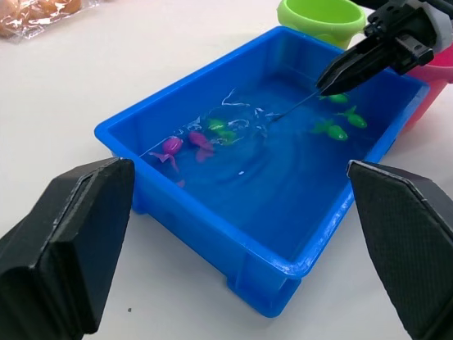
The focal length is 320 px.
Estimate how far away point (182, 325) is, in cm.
21.7
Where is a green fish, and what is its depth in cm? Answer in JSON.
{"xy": [334, 131], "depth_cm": 34.2}
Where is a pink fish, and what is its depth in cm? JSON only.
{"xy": [197, 139], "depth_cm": 32.0}
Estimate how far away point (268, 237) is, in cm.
25.8
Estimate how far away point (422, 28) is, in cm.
25.8
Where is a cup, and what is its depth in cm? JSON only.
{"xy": [436, 74], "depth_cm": 30.3}
